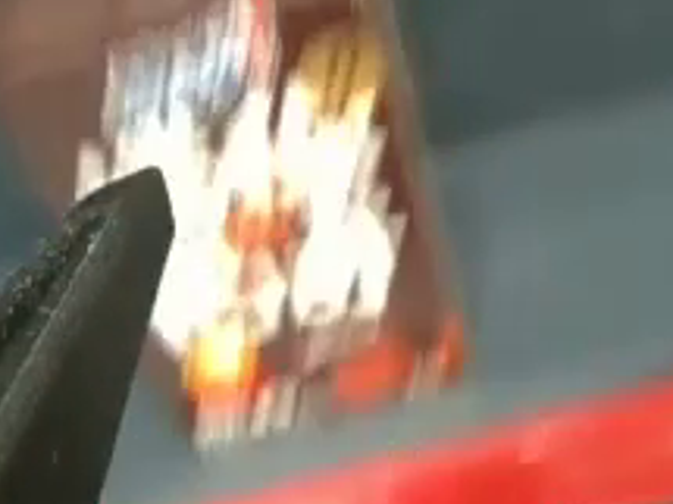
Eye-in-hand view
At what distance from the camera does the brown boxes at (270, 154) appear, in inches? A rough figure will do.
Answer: 10 in, roughly.
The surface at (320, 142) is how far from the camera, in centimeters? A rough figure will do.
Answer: It's roughly 26 cm from the lens.
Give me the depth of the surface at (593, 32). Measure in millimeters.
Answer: Its depth is about 421 mm.
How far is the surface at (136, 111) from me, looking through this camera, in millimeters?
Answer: Close to 251 mm.
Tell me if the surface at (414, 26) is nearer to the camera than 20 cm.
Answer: Nope.
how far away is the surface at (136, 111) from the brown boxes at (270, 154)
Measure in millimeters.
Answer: It comes to 34 mm.
